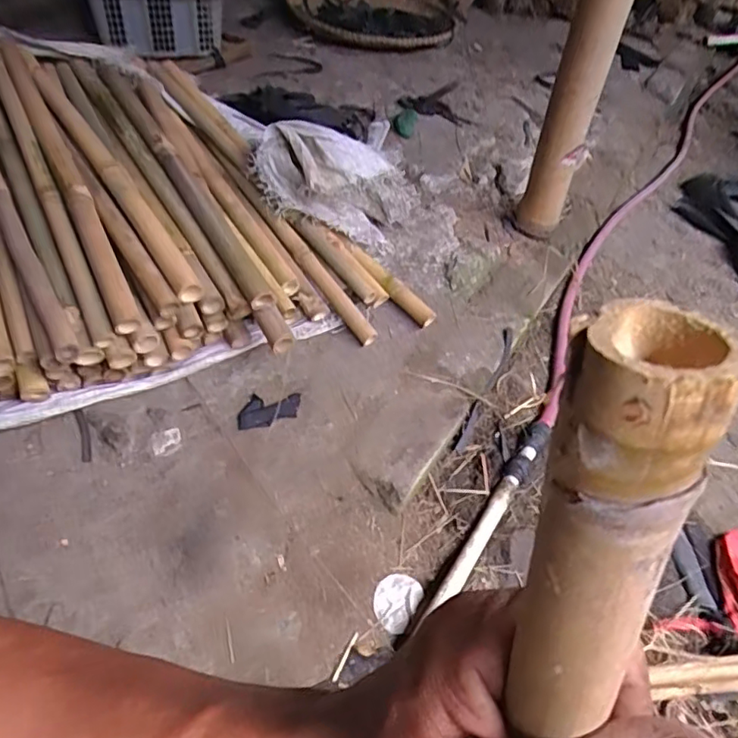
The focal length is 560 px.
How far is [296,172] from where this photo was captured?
920mm

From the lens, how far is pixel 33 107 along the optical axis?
2.320 feet

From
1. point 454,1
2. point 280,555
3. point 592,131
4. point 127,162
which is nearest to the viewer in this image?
point 280,555

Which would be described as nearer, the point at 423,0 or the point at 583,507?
the point at 583,507

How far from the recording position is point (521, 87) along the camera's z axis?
1.627 m

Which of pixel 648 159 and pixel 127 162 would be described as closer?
pixel 127 162

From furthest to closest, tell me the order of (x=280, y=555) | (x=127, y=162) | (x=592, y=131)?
(x=592, y=131), (x=127, y=162), (x=280, y=555)

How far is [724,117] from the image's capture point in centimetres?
185.5

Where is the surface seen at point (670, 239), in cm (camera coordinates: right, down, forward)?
(69.7, -29.8, 130.1)

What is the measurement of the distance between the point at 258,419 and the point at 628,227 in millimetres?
1005

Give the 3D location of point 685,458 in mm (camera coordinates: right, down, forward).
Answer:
(56, 16, 99)

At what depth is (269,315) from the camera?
2.443 feet

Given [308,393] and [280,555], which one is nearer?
[280,555]

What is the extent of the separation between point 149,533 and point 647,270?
3.606ft

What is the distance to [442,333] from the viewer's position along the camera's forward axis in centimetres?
91.8

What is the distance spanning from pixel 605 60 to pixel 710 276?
54.3 centimetres

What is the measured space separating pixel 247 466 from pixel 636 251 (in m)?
1.001

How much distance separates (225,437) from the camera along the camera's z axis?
0.712 metres

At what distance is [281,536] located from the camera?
0.658m

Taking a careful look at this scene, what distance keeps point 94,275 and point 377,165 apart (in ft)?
1.662

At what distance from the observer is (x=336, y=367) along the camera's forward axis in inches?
32.08

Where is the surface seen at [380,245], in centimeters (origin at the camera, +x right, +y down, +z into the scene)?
(2.0, -20.7, 94.9)

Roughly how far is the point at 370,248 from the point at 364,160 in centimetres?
14.9
